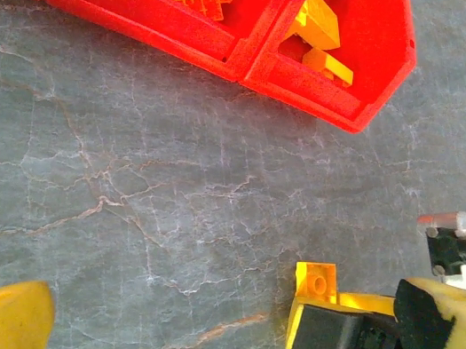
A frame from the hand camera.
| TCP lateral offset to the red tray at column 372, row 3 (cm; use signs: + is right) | +12.8 |
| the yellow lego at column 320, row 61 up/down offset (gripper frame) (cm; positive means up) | +2.8 |
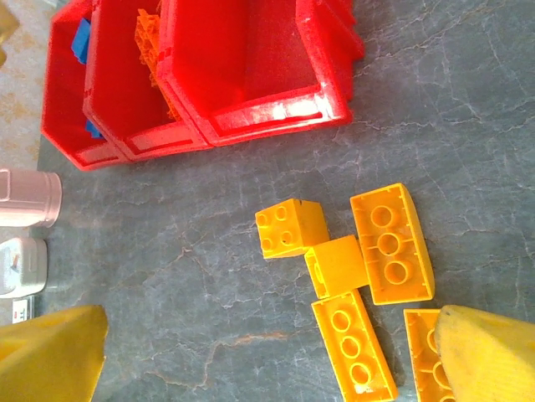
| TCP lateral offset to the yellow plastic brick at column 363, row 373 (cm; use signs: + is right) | +5.6 |
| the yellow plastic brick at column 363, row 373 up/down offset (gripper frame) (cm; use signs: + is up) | -11.0 |
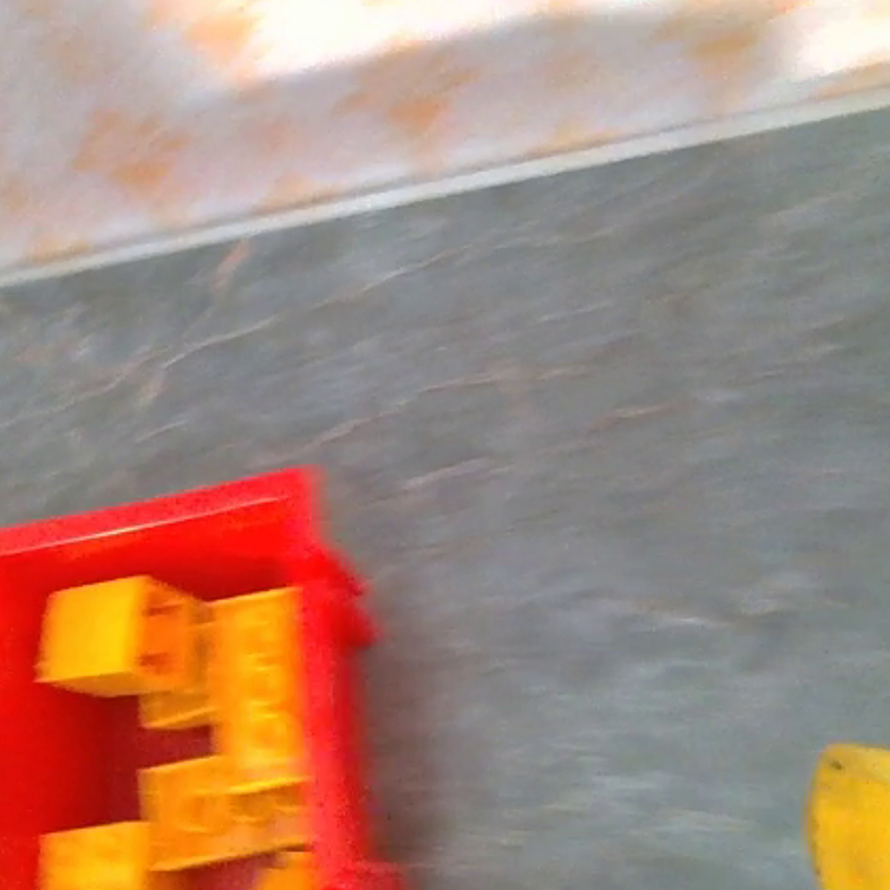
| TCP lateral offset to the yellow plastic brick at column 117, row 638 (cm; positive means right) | -9.1 |
